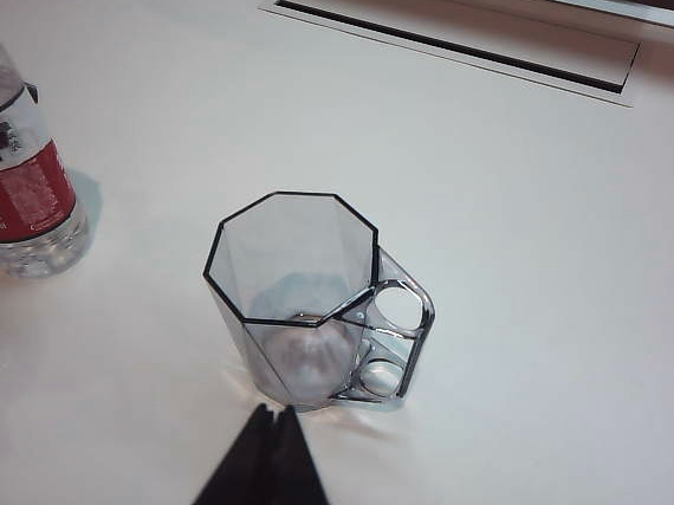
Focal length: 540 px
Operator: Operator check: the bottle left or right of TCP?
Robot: left
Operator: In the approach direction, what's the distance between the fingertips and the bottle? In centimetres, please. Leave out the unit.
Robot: 21.0
